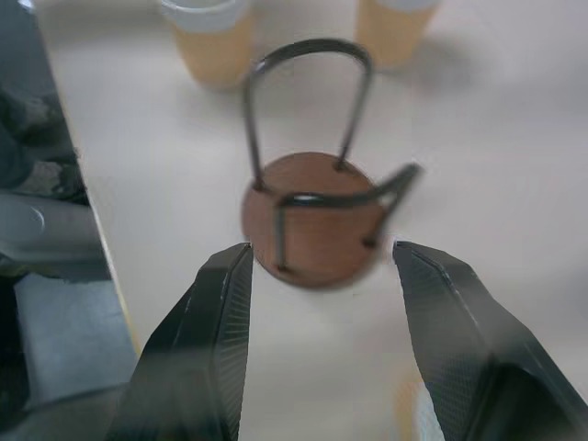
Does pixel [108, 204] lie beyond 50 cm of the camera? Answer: nope
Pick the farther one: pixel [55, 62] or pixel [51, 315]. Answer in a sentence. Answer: I think pixel [51, 315].
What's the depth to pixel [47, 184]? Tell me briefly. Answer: Roughly 93.0 cm.
